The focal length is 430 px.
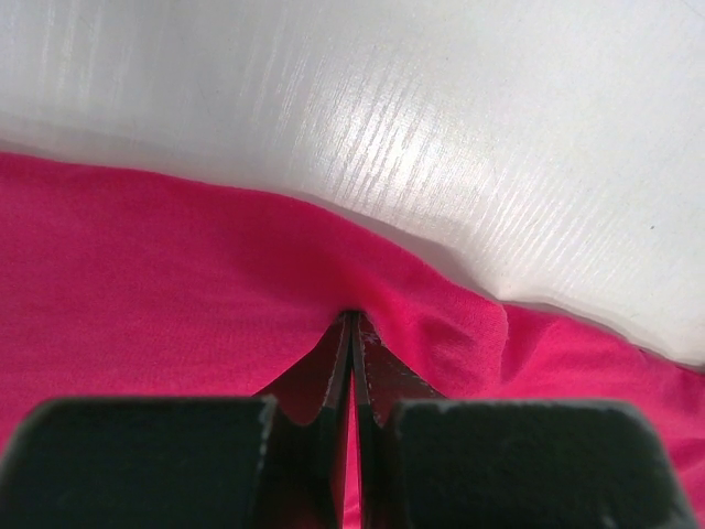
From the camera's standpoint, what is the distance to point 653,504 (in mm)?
28

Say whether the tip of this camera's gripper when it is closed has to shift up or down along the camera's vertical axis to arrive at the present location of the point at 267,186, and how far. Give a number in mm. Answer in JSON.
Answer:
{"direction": "up", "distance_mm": 41}

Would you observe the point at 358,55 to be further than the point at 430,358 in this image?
No

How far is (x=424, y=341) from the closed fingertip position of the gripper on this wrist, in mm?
28

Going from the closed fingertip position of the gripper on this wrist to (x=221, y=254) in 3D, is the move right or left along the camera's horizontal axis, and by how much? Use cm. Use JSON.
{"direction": "left", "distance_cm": 3.7}

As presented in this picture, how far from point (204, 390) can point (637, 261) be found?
0.554 ft

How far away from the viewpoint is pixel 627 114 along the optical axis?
5.24 inches

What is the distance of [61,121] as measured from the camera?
0.102 metres

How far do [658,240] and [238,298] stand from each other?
0.508 ft

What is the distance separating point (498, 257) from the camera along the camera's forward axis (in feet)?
0.491

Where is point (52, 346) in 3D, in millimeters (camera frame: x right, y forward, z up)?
(-93, 131, -23)

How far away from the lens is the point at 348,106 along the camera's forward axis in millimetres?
115

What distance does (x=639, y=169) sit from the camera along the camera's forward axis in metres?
0.144

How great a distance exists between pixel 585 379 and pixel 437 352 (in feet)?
0.244

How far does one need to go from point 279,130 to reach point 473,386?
0.118 meters

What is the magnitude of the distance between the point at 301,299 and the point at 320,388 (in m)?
0.060

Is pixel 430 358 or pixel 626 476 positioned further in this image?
pixel 430 358

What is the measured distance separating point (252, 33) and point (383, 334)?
9.9cm

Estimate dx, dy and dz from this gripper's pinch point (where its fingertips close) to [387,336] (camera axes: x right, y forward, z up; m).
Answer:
(0.013, 0.003, -0.006)

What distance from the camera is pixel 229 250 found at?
0.413 ft

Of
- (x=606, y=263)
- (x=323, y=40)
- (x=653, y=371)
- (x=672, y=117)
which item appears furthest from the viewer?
(x=653, y=371)

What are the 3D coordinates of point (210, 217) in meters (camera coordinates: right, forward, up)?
(-0.040, 0.120, 0.015)

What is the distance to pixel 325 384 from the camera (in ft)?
0.278

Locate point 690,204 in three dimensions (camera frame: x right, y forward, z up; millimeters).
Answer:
(123, 157, 25)

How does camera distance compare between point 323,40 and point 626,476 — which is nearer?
point 626,476

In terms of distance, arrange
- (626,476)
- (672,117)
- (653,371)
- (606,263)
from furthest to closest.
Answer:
(653,371) → (606,263) → (672,117) → (626,476)

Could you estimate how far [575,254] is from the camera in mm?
157
